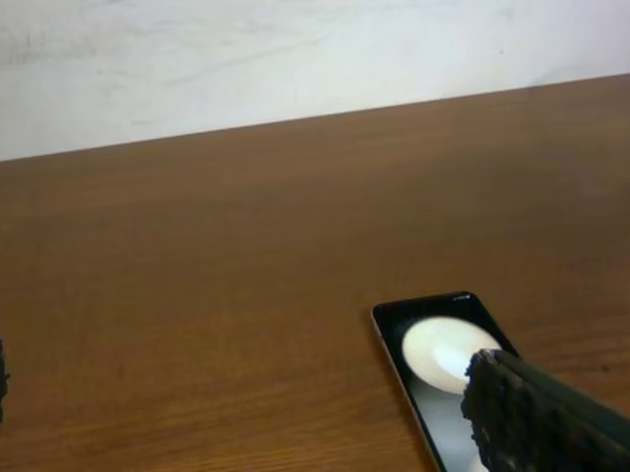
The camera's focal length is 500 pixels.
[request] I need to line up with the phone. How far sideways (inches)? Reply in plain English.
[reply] In the left-right direction, the phone is displaced from the claw by 4.7 inches right.
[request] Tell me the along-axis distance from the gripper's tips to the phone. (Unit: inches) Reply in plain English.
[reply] The approach depth from the fingertips to the phone is about 6.6 inches.
